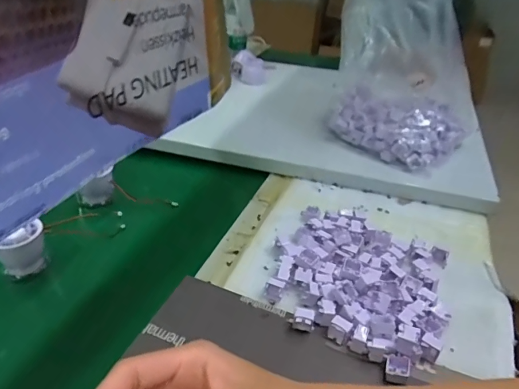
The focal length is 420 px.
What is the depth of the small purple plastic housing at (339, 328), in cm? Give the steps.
Opposite edges: (344, 318), (332, 339)
True size ≈ 2.5 cm
Size in pixels = √((344 − 332)² + (339 − 318)²) = 24 px
Distance = focal length × true size ÷ size in pixels = 420 × 2.5 ÷ 24 = 43.8 cm
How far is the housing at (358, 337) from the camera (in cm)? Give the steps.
Opposite edges: (366, 326), (354, 352)
True size ≈ 2.8 cm
Size in pixels = √((366 − 354)² + (352 − 326)²) = 29 px
Distance = focal length × true size ÷ size in pixels = 420 × 2.8 ÷ 29 = 40.6 cm
